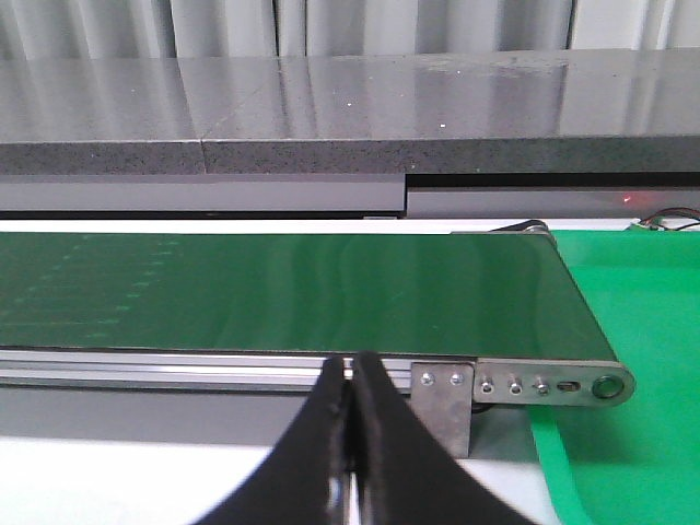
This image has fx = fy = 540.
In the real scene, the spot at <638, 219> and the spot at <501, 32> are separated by 56.7 cm, point to point.
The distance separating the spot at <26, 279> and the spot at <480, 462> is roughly 32.4 cm.
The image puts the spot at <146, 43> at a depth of 108.3 cm.
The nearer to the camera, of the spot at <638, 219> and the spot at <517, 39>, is the spot at <638, 219>.
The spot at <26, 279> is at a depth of 37.8 cm.
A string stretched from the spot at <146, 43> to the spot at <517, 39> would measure 72.8 cm.
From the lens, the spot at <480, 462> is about 31.5 cm away.
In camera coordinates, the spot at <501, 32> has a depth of 101.8 cm.
